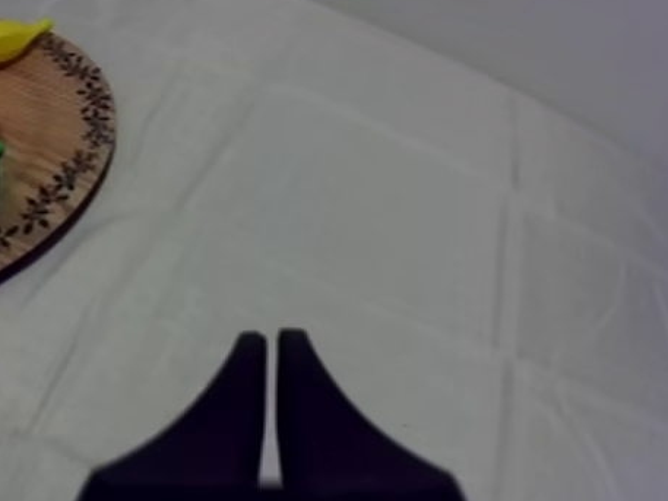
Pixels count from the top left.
- Range to point column 562, row 357? A rough figure will do.
- approx. 36 centimetres
- What's the z-distance of point column 345, row 187 from the camera? A rough figure will do.
- approx. 41 centimetres
- Which object lies further away from the lens, point column 222, row 403 or point column 638, row 219?
- point column 638, row 219
- What's the z-distance of point column 521, row 197 from the camera? A rough figure will do.
- approx. 47 centimetres
- Camera-to-point column 184, row 292 range? A rough figure will do.
- approx. 31 centimetres
- Quick one: depth of point column 572, row 8? A rough figure will do.
- approx. 54 centimetres
- Please determine how far apart point column 562, row 357 and point column 521, row 197 are. A rough figure will do.
- approx. 16 centimetres
